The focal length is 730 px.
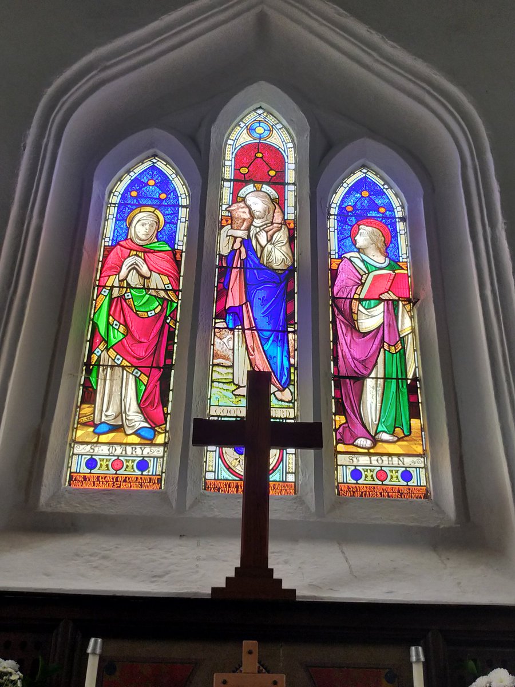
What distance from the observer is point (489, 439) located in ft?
12.8

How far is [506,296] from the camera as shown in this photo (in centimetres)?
403

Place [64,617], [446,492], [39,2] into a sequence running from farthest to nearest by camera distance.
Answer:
[39,2] > [446,492] > [64,617]

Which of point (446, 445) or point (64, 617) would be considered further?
point (446, 445)

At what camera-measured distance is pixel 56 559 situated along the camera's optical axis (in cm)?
348

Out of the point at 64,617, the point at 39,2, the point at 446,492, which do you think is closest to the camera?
the point at 64,617

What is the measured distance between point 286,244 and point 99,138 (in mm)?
1485

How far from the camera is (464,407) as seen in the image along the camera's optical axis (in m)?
4.18

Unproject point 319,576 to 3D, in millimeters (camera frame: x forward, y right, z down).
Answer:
(3432, 288, 1093)

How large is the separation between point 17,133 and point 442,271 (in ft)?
8.96

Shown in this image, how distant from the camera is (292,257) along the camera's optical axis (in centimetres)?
484

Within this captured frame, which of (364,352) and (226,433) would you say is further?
(364,352)

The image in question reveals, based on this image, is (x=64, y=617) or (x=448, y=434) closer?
(x=64, y=617)

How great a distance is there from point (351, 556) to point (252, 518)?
0.89m

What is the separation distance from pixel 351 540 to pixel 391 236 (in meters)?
2.20

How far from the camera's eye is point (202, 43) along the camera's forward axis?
16.9 feet

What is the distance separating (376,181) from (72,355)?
2.52 metres

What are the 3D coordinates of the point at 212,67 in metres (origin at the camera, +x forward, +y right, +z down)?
(5.30, -0.33, -2.00)

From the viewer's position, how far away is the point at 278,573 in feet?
11.4

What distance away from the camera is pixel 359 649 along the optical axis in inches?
116

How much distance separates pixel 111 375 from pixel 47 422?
1.67ft

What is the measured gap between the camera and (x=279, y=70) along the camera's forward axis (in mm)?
5441

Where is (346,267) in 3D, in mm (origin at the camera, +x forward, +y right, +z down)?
(4844, 588, -501)
